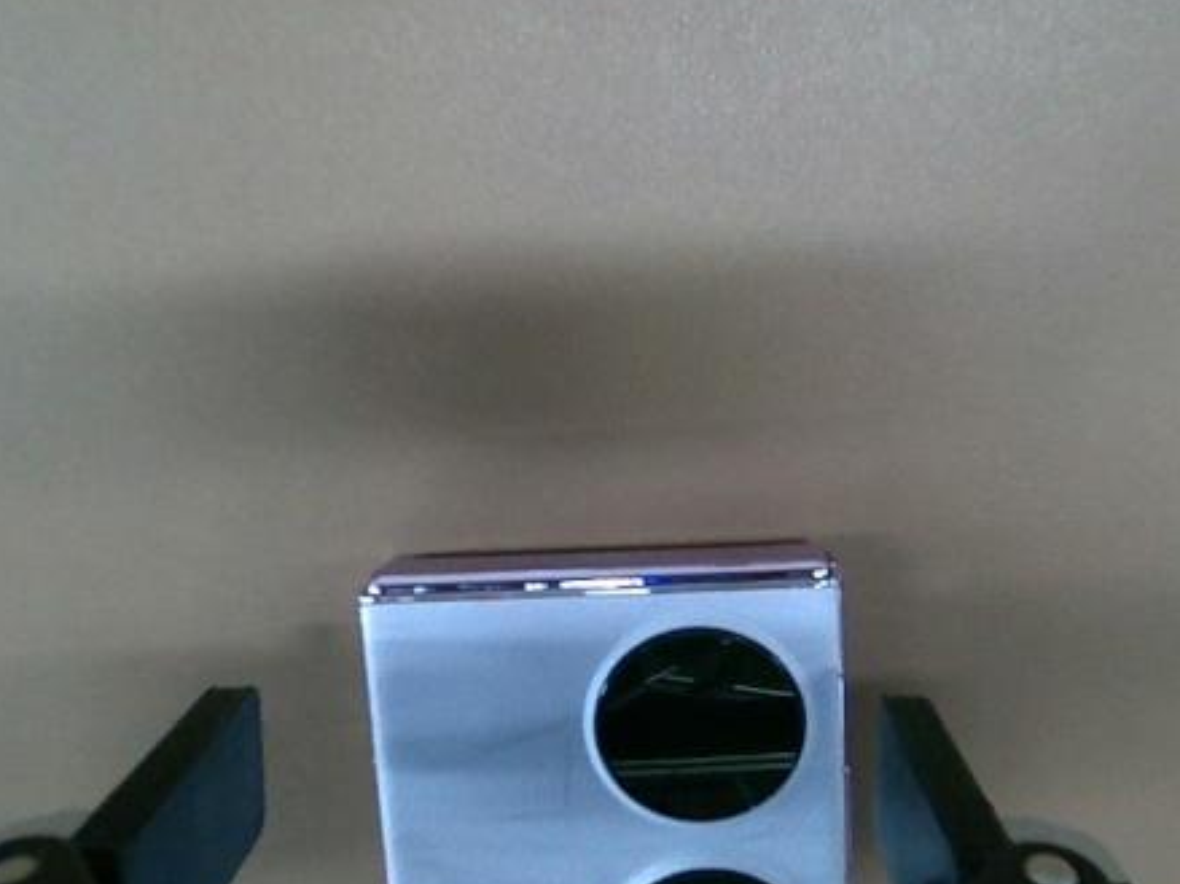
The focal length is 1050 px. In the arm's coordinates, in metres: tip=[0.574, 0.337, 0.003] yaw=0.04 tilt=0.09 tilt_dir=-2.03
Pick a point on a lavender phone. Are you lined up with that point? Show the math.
Lavender phone: at (608, 729)
Where the gripper would land: (572, 717)
Error right in the picture ≈ 0.006 m
Error up in the picture ≈ 0.001 m
Picture right, in the arm's axes = (cos(yaw), sin(yaw)) = (cos(0.04), sin(0.04)) = (0.999, 0.040)
Picture up, in the arm's axes = (-sin(yaw), cos(yaw)) = (-0.040, 0.999)
Move = error right × picture right + error up × picture up = 0.006 × (0.999, 0.040) + 0.001 × (-0.040, 0.999) = (0.006, 0.001) m
Target = tip + move = (0.574, 0.337) + (0.006, 0.001) = (0.580, 0.338) m
Distance to move = √(0.006² + 0.001²) = 0.006 m
Lined up (within 0.02 m)? 0.006 < 0.02, so yes
